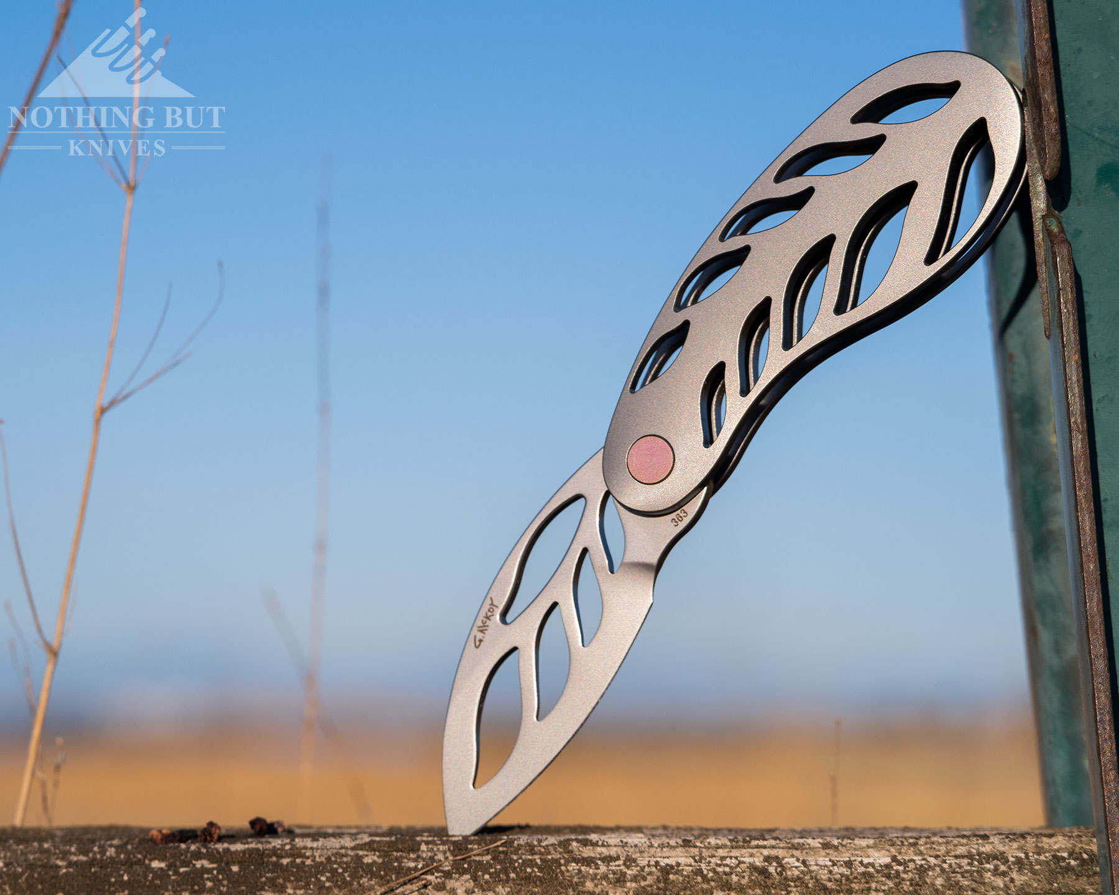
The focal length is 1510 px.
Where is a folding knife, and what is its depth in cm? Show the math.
Pixel: (740, 377)
Edges: (443, 797), (975, 58)
Apparent size = √((975 - 443)² + (797 - 58)²) = 911 px
True size ≈ 16.3 cm
Depth = focal length · true size / apparent size = 1510 · 16.3 / 911 = 27.0 cm
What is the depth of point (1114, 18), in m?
0.250
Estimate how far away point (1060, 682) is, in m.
0.307
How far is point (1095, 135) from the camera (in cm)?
24.8
